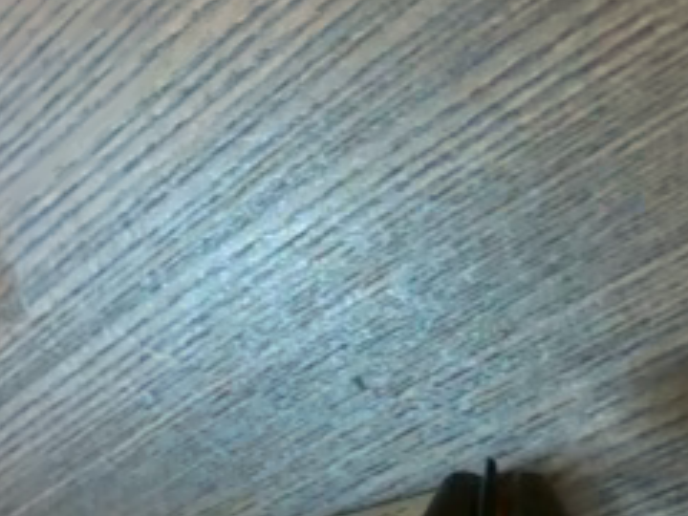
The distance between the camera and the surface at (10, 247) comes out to 6 inches.
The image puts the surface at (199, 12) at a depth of 5 inches.
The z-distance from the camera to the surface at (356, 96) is 5 inches.
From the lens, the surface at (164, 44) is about 5 inches away.
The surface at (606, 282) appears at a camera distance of 4 inches.
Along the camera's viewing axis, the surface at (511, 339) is 5 inches out.
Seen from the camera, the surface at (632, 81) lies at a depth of 4 inches.
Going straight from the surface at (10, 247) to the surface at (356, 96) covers 3 inches.
